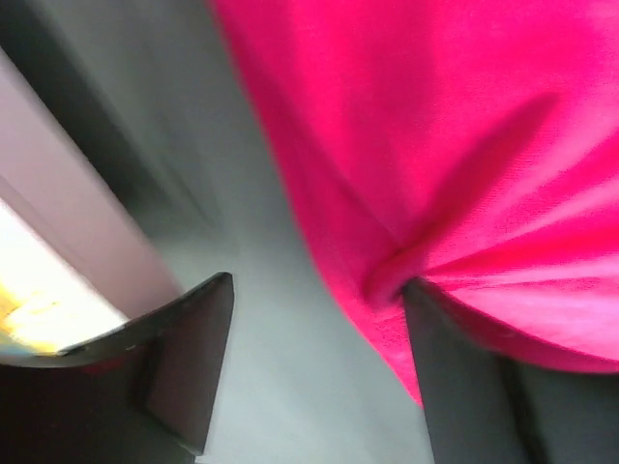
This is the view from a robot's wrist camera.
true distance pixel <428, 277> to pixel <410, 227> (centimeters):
2
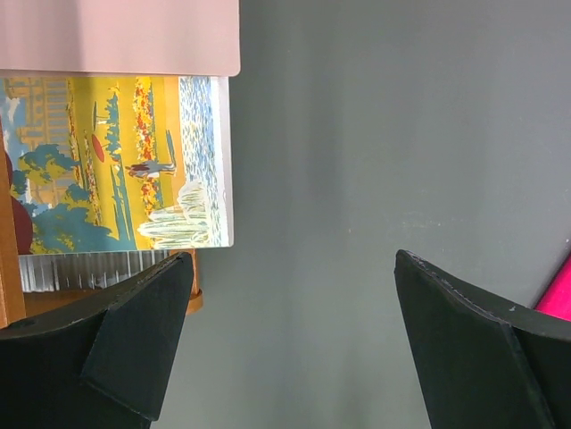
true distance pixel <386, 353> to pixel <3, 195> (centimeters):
30
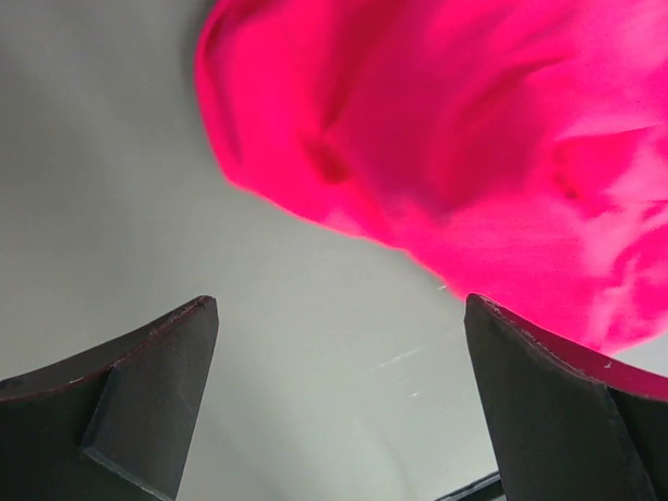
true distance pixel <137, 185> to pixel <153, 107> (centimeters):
4
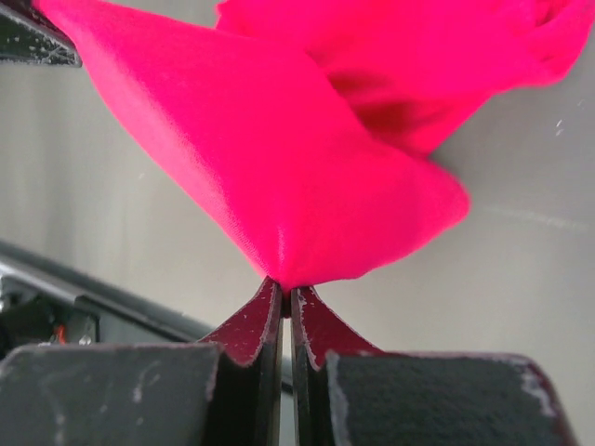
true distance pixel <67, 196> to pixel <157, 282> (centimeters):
16
